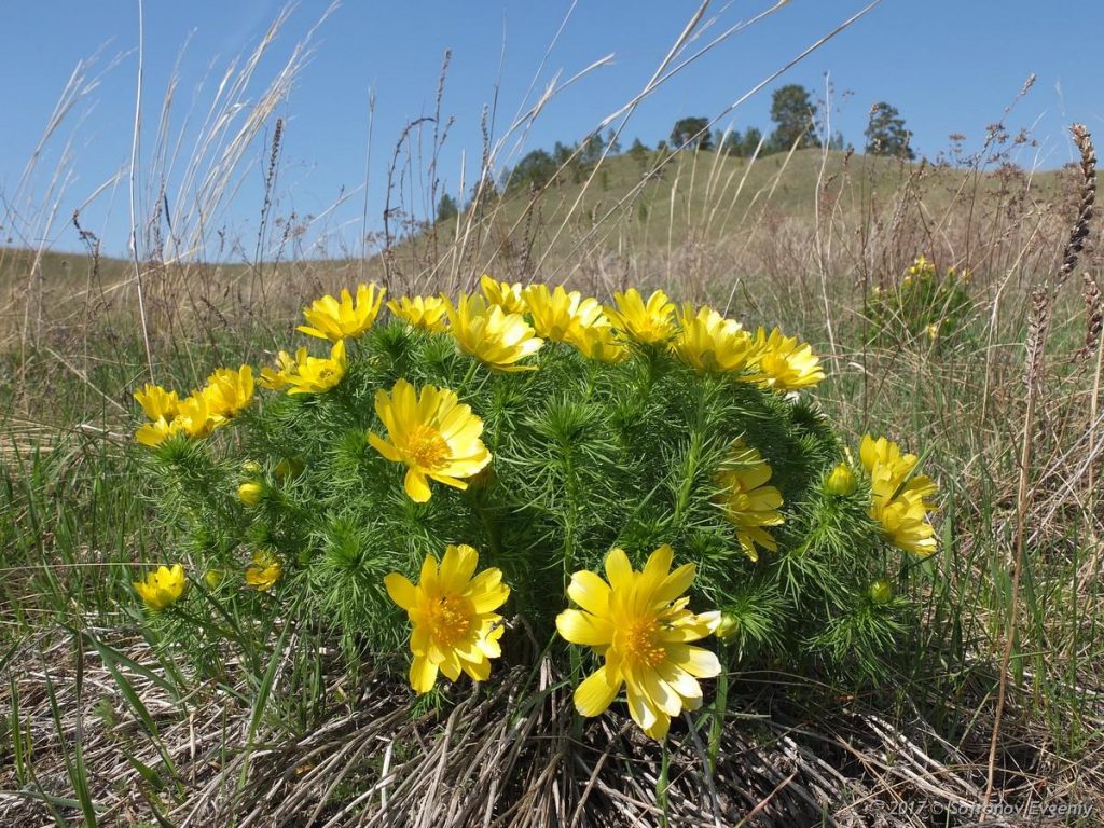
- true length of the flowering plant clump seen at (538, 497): 33 cm.
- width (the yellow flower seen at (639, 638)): 7 cm.
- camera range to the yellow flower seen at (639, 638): 39 cm.
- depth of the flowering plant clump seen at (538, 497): 42 cm.
